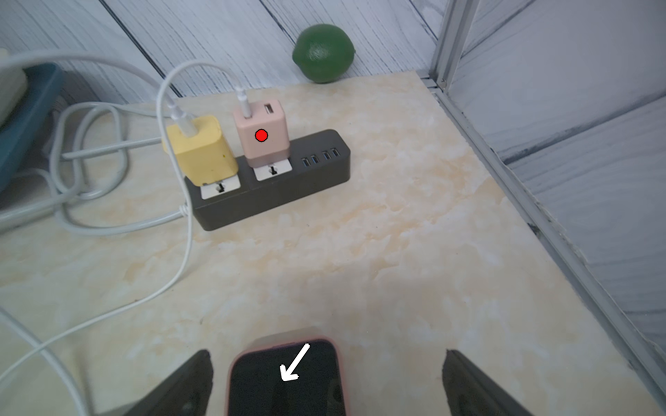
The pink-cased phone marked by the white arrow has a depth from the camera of 14.5 cm.
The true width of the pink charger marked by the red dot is 3.9 cm.
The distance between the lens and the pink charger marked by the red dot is 18.6 cm.
